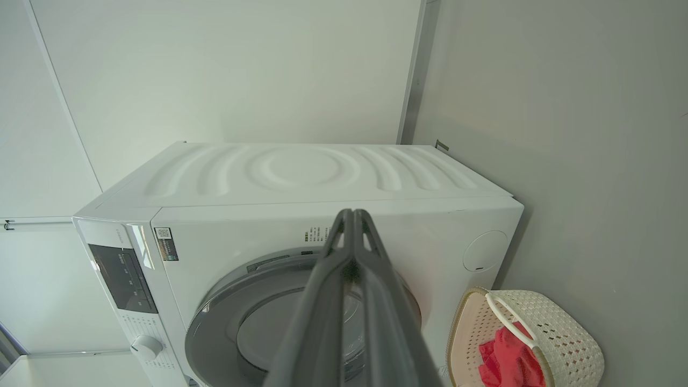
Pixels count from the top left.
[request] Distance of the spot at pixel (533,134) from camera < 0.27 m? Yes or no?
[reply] no
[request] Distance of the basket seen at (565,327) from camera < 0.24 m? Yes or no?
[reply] no
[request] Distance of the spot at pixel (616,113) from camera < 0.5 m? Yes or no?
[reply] yes
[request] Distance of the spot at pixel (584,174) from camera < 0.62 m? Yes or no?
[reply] yes
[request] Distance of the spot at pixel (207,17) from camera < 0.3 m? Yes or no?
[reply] no
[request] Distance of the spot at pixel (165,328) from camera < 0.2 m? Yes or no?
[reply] no
